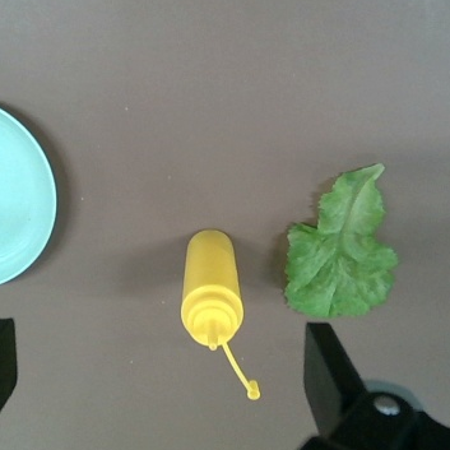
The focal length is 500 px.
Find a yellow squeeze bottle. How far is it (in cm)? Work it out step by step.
Position in the image: (212, 311)
Edges: (182, 323), (243, 312)
Span in pixels = sqrt((243 - 182)^2 + (323 - 312)^2) = 62 px
Actual span: about 4.6 cm
Depth = focal length * actual span / span in pixels = 500 * 4.6 / 62 = 37.1 cm
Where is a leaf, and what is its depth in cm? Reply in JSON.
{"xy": [339, 267], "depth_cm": 50.0}
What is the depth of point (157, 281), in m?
0.517
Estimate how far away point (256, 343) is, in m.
0.529
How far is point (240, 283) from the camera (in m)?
0.516
